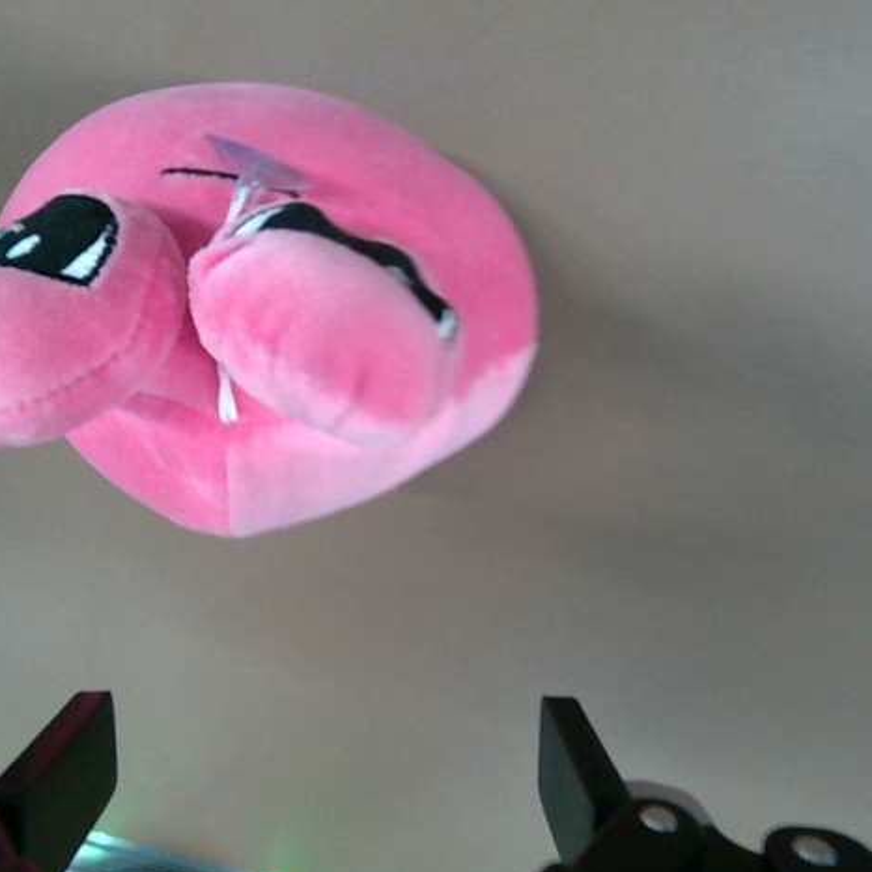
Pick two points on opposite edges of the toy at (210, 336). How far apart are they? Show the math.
True size ~ 13.2 cm
Endpoints: (151, 507), (296, 88)
Apparent size = sqrt((296 - 151)**2 + (507 - 88)**2) = 443 px
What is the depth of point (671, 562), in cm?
37.1
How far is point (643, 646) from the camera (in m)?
0.399
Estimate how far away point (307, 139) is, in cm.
18.7
